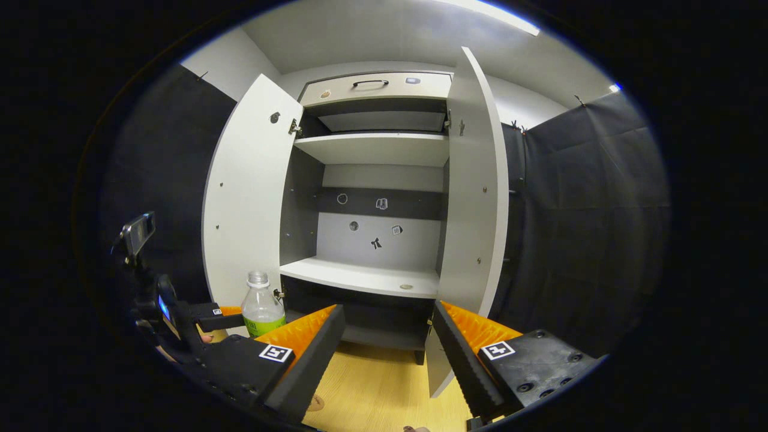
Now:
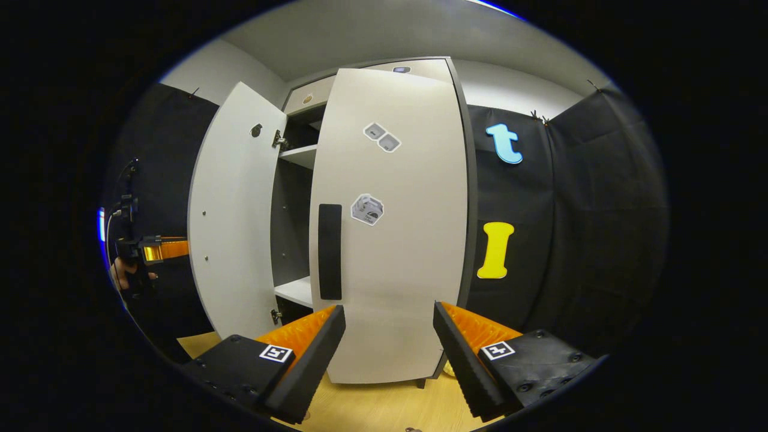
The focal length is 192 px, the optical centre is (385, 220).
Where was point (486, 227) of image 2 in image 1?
hidden
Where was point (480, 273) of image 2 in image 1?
hidden
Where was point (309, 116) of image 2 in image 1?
[323, 110]
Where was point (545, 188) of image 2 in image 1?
[517, 188]
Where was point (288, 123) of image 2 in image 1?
[303, 113]
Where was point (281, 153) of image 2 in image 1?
[295, 140]
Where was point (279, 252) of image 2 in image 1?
[285, 233]
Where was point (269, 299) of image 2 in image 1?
[274, 278]
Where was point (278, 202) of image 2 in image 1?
[288, 185]
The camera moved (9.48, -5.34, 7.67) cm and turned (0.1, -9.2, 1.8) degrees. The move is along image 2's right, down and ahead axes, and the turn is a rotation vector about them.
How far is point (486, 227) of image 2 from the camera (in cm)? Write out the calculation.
Match in image 1: hidden, so can't triangulate
Estimated depth: about 85.1 cm
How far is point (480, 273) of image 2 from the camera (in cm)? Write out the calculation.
Match in image 1: hidden, so can't triangulate
Estimated depth: about 84.4 cm
